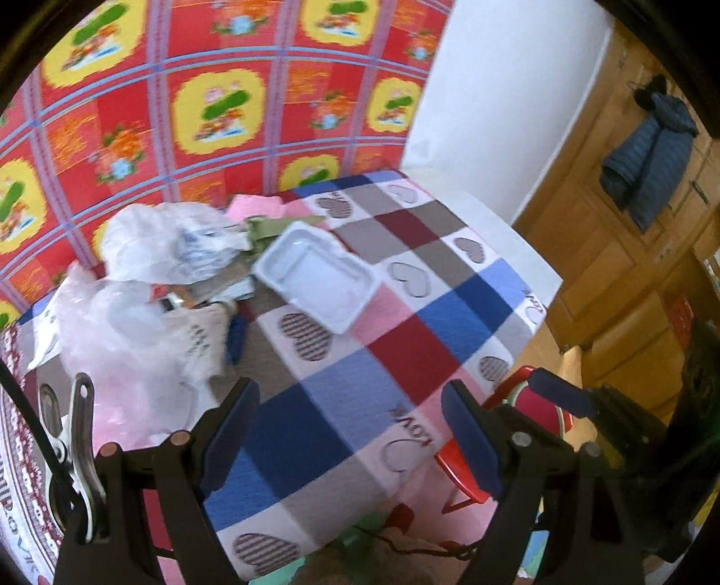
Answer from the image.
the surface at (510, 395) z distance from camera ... 23in
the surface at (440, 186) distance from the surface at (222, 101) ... 17in
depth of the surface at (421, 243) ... 15in
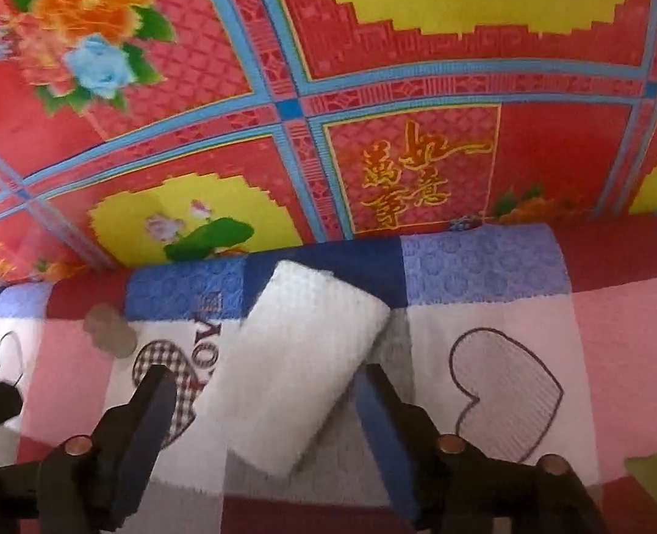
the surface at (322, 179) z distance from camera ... 6in
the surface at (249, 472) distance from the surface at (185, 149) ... 5in
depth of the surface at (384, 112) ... 5in
